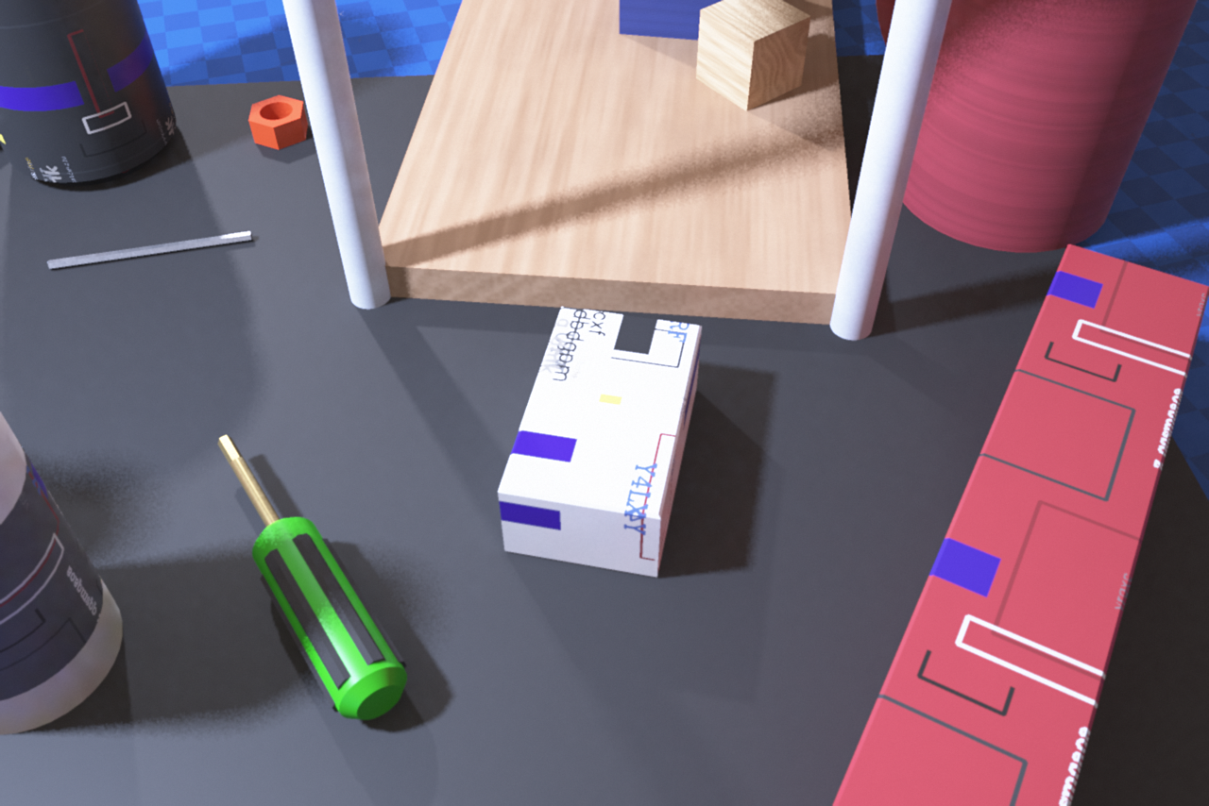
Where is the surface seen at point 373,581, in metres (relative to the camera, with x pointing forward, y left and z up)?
(0.291, 0.061, -0.047)

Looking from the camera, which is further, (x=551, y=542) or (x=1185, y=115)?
(x=1185, y=115)

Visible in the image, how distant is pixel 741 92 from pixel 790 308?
106 mm

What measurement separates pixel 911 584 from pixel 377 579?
0.462ft

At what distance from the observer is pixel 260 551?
0.280 meters

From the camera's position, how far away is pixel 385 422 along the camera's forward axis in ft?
1.080

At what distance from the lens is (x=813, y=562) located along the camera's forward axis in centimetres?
29.5

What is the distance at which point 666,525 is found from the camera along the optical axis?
0.973 ft

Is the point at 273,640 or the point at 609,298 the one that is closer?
the point at 273,640

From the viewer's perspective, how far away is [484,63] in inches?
17.35

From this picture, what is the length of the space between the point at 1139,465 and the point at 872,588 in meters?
0.072

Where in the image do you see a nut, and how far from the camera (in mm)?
[279, 122], 418 mm

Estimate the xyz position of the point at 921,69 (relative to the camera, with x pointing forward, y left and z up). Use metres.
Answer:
(0.282, -0.081, 0.085)

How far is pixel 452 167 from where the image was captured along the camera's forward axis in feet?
1.291

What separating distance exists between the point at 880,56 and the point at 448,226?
0.705 ft

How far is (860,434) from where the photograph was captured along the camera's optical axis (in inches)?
12.83

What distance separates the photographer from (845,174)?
0.391 m

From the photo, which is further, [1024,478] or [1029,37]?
[1029,37]
